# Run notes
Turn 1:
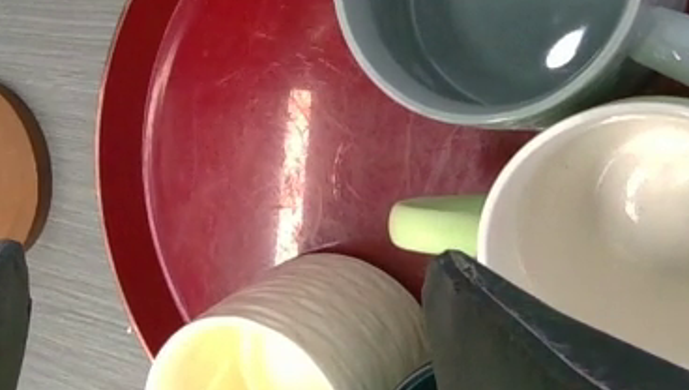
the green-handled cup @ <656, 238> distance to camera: 0.254 meters
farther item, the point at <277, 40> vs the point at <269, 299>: the point at <277, 40>
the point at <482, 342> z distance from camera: 0.119 meters
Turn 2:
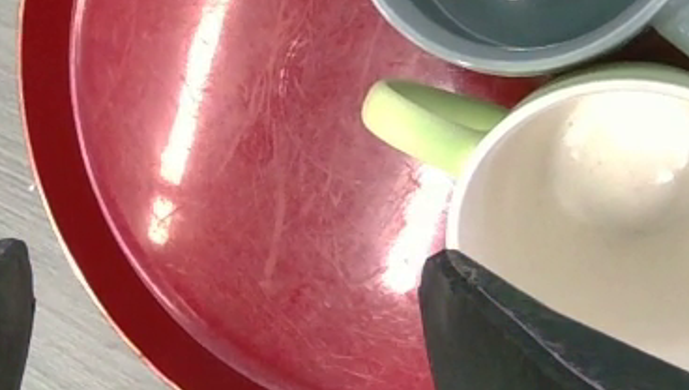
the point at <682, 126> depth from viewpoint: 0.279 meters
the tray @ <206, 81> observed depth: 0.339 meters
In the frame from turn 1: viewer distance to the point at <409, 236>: 0.256 meters
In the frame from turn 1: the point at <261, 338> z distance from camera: 0.317 meters
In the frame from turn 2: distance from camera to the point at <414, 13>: 0.228 meters
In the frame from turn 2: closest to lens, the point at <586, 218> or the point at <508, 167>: the point at <508, 167>
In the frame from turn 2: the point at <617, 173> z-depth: 0.294 meters
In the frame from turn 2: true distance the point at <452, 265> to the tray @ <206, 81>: 0.224 meters
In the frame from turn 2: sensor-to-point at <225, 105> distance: 0.339 meters
